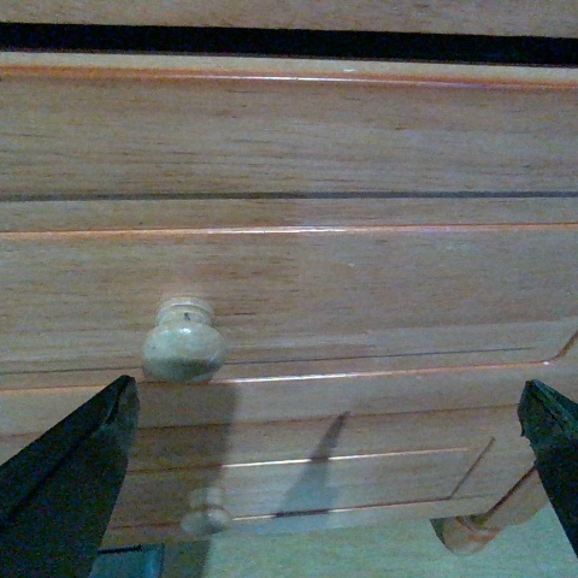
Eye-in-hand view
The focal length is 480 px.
Query: Looking at the picture, would you say the knob is left or right of the top drawer at (406, 290)?
A) left
B) right
Result: A)
Query: Estimate the width of the knob: is it above 0.38 in?
A) Yes
B) No
Result: A)
